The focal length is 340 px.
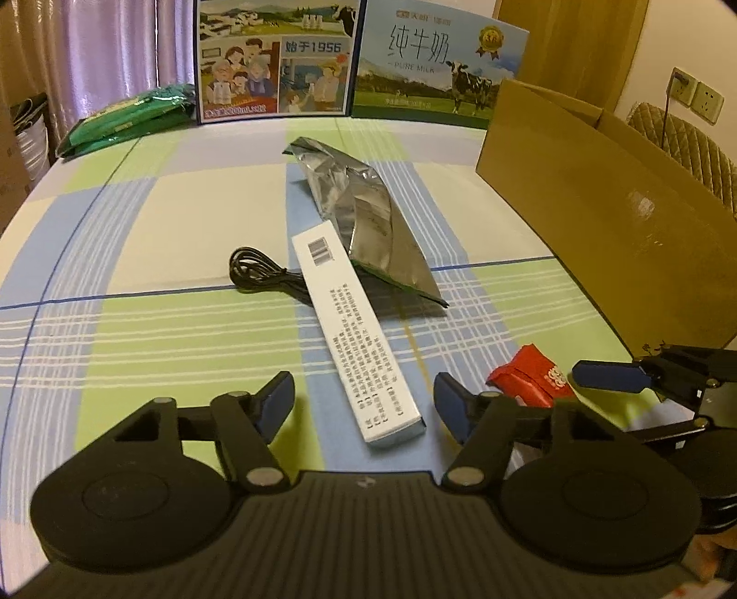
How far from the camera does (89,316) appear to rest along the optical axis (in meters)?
0.188

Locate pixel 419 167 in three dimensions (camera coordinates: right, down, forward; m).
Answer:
(0.062, -0.149, 0.381)

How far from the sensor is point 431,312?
23.7 centimetres

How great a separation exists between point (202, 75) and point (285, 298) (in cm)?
36.0

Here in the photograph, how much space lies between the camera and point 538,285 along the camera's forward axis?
10.71 inches

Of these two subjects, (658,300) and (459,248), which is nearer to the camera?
(658,300)

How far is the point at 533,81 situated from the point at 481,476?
82.8 cm

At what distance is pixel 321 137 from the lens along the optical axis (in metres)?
0.406

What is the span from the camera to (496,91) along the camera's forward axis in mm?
468

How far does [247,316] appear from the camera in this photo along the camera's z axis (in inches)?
8.40

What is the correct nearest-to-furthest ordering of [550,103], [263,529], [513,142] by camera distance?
[263,529], [550,103], [513,142]

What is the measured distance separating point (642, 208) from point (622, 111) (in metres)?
0.841

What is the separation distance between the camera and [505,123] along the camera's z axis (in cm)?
32.3

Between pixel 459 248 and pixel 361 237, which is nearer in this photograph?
pixel 361 237

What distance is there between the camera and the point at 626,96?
64.1cm

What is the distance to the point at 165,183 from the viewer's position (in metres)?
0.303

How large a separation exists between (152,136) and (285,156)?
0.221 m

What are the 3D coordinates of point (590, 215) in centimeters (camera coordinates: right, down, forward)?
(19.7, -7.0, 25.0)

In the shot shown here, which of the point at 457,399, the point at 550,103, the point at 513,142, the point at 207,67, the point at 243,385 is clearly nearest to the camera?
the point at 457,399

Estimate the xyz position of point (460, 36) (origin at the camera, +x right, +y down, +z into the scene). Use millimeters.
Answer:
(139, -381, 389)

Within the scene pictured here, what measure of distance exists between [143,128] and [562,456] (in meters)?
0.547

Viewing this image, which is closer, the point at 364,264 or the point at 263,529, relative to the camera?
the point at 263,529

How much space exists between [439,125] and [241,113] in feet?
1.005
